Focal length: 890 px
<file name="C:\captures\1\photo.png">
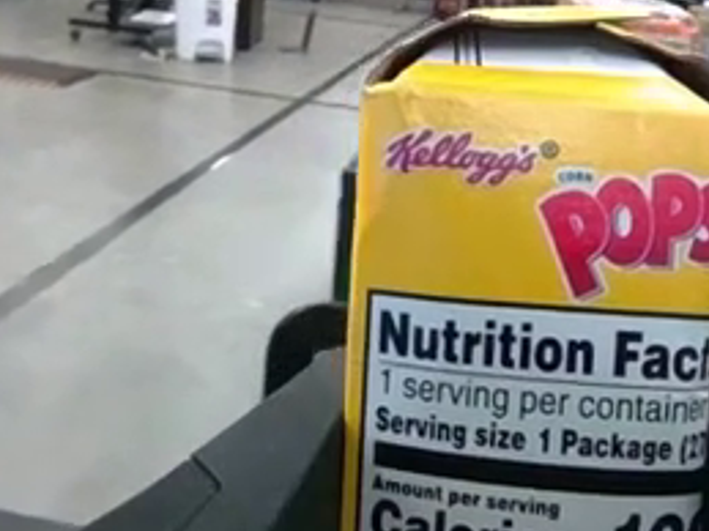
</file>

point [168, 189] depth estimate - 3.4 m
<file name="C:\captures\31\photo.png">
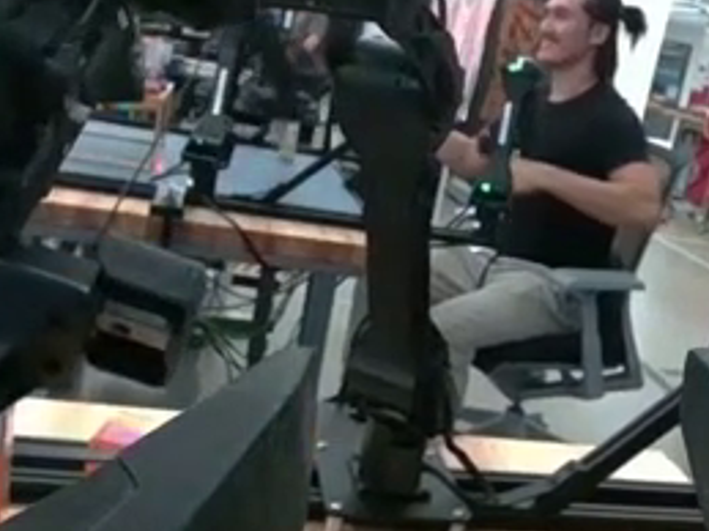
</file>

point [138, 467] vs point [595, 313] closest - Point [138, 467]
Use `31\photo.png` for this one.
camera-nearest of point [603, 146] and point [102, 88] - Point [102, 88]
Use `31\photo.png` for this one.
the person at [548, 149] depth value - 2.3 m
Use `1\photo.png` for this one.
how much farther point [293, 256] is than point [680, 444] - 2.9 m
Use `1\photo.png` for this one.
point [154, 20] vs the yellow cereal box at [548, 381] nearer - The yellow cereal box at [548, 381]
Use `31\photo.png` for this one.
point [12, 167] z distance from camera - 0.3 m
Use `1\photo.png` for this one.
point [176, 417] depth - 2.1 m
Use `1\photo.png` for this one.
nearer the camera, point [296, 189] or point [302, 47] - Point [296, 189]
